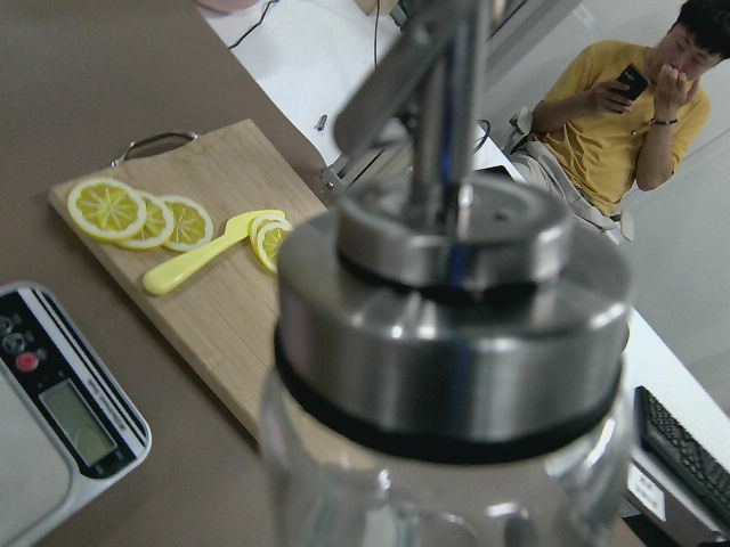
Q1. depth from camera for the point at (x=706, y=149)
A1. Somewhere near 202.1 centimetres.

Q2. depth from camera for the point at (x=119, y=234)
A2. Somewhere near 41.5 centimetres.

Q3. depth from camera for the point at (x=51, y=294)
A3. Somewhere near 36.7 centimetres.

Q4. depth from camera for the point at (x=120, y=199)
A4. Somewhere near 43.0 centimetres.

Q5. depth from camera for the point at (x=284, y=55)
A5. Somewhere near 90.7 centimetres.

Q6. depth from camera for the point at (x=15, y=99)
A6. Somewhere near 44.8 centimetres.

